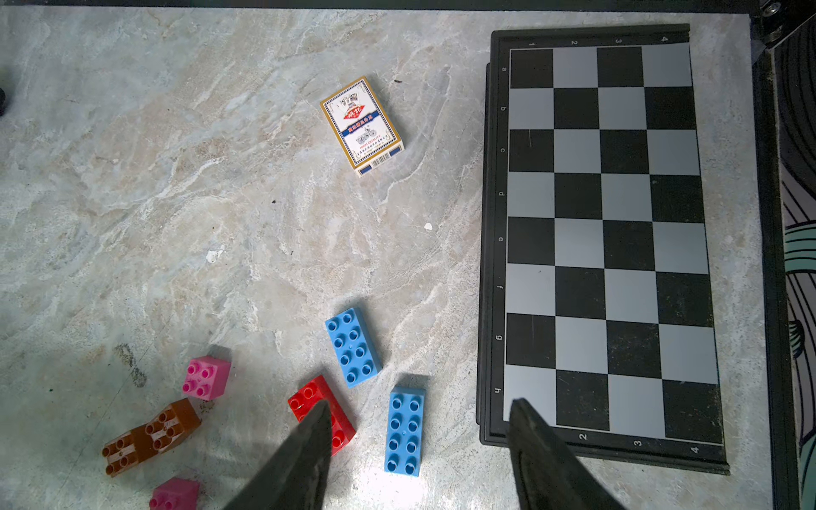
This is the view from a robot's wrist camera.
Question: Are my finger tips less than 20 inches off from the chessboard at (x=604, y=238)?
Answer: yes

Question: I'm the arm. In my wrist camera, how far is the card deck at (x=361, y=126) above or below where I'm pointing? [inches] Tell me briefly.
Answer: Just 2.5 inches up.

Question: By how much should the gripper move forward to bring its tips level with the card deck at (x=361, y=126)? [inches] Answer in a sentence.
Answer: The card deck at (x=361, y=126) is 10.3 inches ahead.

Question: Is the gripper currently to the right of the card deck at (x=361, y=126), so that it must move left?
Answer: yes

